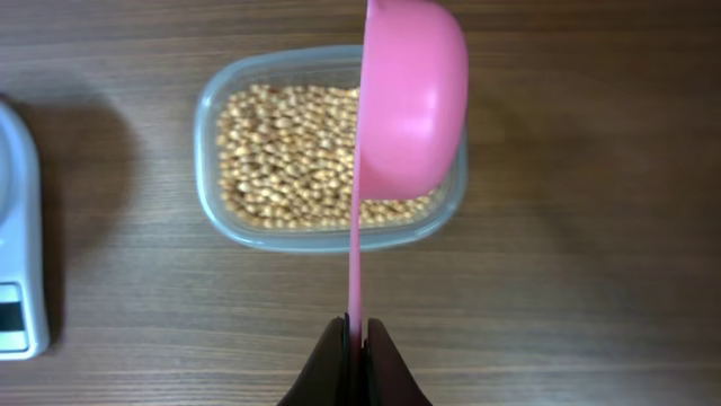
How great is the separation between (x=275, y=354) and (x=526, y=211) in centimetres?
22.5

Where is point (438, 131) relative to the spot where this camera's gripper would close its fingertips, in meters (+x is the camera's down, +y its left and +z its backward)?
(-0.055, -0.024, -0.011)

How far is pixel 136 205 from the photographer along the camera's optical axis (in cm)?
29.5

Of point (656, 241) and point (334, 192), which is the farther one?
point (656, 241)

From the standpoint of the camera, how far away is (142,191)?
29.5 centimetres

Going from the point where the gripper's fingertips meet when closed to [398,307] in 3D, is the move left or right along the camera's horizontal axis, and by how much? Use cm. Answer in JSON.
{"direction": "right", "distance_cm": 3.2}

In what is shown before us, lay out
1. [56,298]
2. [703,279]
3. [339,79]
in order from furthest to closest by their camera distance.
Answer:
[56,298]
[703,279]
[339,79]

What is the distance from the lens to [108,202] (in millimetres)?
296

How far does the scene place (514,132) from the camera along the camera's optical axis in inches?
11.08

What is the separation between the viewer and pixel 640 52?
0.914 feet

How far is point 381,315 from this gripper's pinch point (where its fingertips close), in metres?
0.196

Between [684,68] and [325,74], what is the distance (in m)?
0.275

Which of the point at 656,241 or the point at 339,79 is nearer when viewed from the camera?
the point at 339,79

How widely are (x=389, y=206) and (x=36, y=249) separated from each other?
0.278m

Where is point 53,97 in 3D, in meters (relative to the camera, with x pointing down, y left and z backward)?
(-0.087, 0.253, -0.301)

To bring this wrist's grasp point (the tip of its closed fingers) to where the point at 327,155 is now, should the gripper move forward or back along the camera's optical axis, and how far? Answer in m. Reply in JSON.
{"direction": "forward", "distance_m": 0.153}

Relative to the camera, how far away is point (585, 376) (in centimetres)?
27.3

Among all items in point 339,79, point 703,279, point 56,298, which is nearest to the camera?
point 339,79

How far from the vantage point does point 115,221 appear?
0.969ft

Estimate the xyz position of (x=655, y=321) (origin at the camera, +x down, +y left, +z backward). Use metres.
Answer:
(0.090, -0.225, -0.272)

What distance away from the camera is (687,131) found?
0.275 metres

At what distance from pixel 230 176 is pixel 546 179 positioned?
23.1cm

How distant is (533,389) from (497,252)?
0.108m

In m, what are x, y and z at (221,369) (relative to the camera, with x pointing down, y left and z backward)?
(0.132, 0.107, -0.288)

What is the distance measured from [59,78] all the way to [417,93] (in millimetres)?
339

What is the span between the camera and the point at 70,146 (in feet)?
0.981
